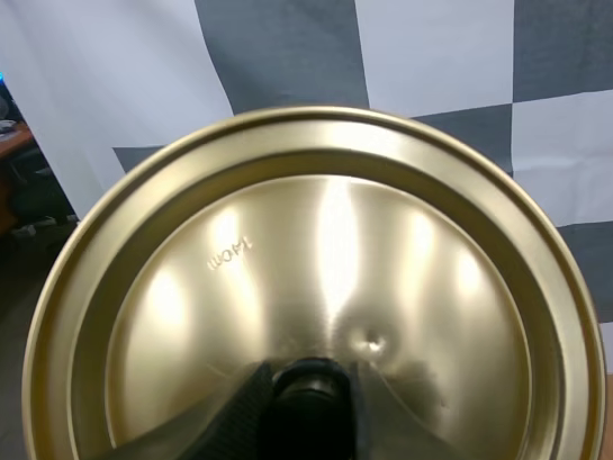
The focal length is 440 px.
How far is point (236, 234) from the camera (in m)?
0.150
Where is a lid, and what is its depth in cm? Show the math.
Location: (287, 235)
Edges: (50, 276), (599, 333)
Span in pixels = sqrt((599 - 50)^2 + (333 - 276)^2) = 552 px
Actual span: about 17.9 cm
Depth = focal length * actual span / span in pixels = 440 * 17.9 / 552 = 14.3 cm
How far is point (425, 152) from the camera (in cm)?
14.7
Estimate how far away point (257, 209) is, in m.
0.151
